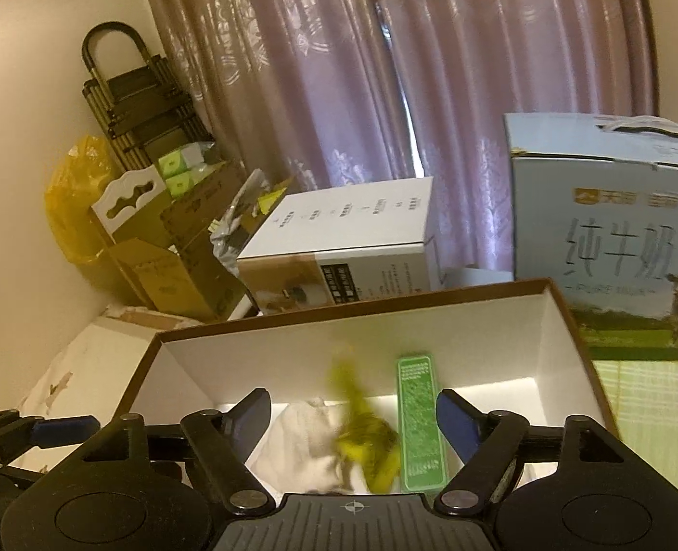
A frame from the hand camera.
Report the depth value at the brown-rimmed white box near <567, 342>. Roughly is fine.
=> 20 centimeters
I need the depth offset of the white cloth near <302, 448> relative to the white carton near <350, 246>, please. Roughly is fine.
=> -5 centimeters
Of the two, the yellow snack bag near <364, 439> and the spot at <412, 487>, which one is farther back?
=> the yellow snack bag near <364, 439>
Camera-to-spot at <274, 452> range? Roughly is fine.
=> 27 centimeters
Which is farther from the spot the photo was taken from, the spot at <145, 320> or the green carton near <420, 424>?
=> the spot at <145, 320>
